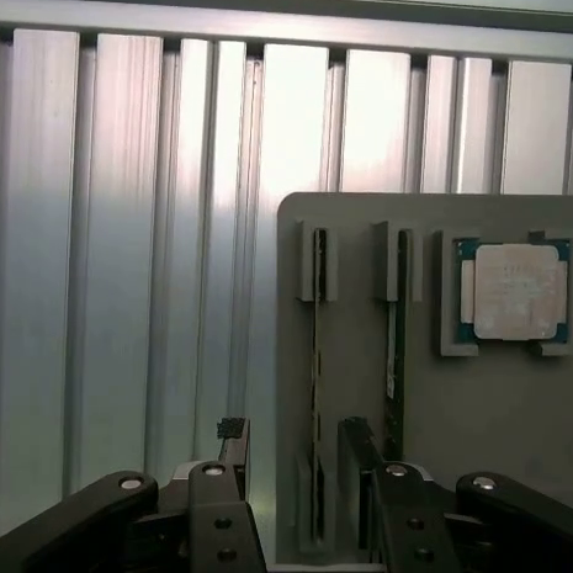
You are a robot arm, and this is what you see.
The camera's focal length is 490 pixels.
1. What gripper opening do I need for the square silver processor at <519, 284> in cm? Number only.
4.3
